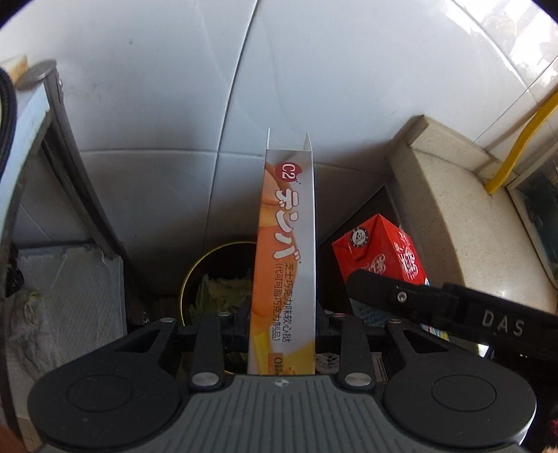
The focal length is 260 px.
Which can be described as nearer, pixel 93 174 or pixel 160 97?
pixel 160 97

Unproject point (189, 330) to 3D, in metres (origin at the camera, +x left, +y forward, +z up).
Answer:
(0.034, 0.091, -0.034)

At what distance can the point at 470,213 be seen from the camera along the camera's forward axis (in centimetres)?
24.4

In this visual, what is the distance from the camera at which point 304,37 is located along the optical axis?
0.151 metres

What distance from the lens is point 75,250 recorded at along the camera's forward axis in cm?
34.1

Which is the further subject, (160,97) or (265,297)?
(160,97)

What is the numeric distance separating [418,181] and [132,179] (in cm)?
31.9

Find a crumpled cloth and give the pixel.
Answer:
(28,324)

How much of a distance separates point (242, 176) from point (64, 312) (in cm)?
34.9

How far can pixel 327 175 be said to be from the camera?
0.315m

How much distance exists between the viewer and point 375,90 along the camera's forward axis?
20.1 centimetres

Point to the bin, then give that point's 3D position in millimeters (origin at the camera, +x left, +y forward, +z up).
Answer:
[209,279], at (126, 461, -73)

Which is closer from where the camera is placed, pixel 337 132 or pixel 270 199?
pixel 270 199

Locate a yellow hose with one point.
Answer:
[516, 146]

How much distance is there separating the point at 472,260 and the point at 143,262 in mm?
534

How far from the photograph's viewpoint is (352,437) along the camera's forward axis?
0.040 meters

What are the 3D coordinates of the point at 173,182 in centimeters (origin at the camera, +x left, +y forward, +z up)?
(12.4, 28.4, 6.7)

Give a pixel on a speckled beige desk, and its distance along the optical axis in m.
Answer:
(464, 223), 0.228 m

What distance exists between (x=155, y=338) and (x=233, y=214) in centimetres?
29.9

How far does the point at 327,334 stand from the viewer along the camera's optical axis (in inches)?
3.73

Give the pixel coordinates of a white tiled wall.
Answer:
(157, 115)

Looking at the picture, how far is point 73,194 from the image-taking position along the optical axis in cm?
21.8
